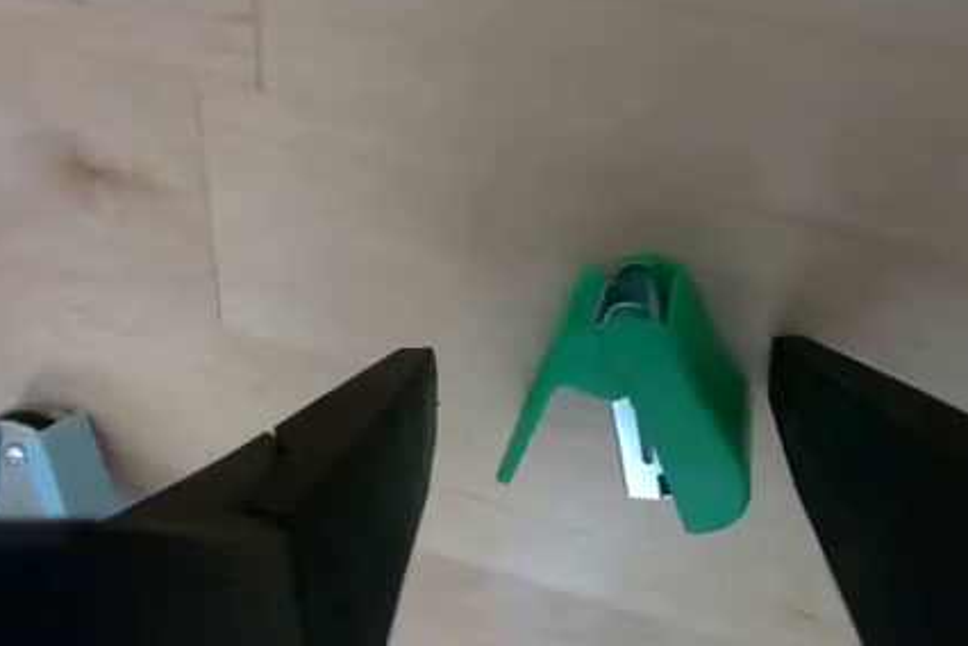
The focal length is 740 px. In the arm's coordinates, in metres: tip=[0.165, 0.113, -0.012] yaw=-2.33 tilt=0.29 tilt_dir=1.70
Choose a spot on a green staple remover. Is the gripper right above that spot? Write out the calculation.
Green staple remover: pixel (644, 392)
Going straight down, the gripper lands at: (608, 368)
Offset right in the picture ≈ 0.005 m
Offset up in the picture ≈ 0.006 m (measured in the arm's xy plane; from this camera angle, the point appears below the landing spot)
Picture right, in the arm's axes = (cos(yaw), sin(yaw)) = (cos(-2.33), sin(-2.33)) = (-0.688, -0.725)
Picture up, in the arm's axes = (-sin(yaw), cos(yaw)) = (0.725, -0.688)
Move = offset right × picture right + offset up × picture up = 0.005 × (-0.688, -0.725) + 0.006 × (0.725, -0.688) = (0.001, -0.008) m
Goal = tip + move = (0.165, 0.113) + (0.001, -0.008) = (0.166, 0.105) m
Length of the move = √(0.001² + (-0.008)²) = 0.008 m
Lined up (within 0.02 m)? 0.008 < 0.02, so yes
